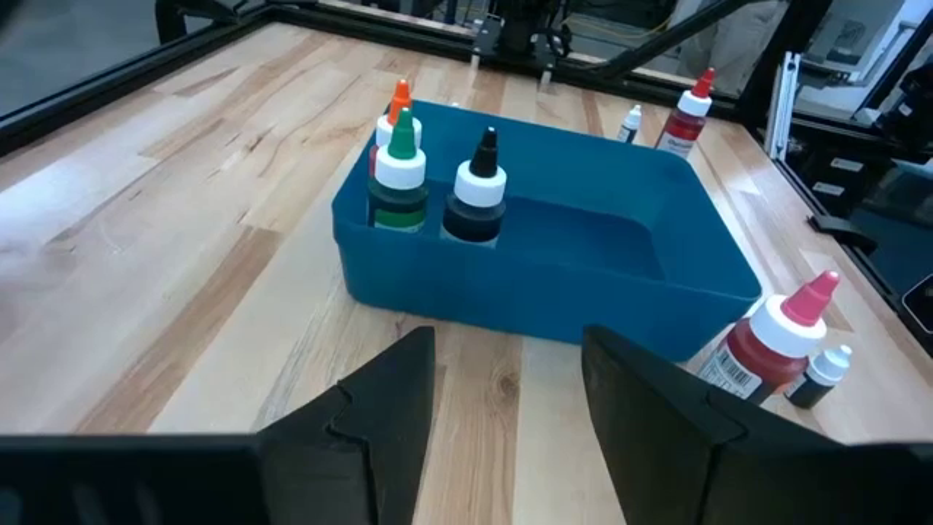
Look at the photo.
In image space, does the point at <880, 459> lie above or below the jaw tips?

below

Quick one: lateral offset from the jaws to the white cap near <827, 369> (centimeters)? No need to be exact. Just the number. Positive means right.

+20

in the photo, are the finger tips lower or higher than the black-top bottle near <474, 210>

lower

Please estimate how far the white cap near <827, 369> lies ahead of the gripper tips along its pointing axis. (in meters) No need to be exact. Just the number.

0.15

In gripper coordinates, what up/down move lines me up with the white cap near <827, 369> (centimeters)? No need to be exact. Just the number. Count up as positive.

-10

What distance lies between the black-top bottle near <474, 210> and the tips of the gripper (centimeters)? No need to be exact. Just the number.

15

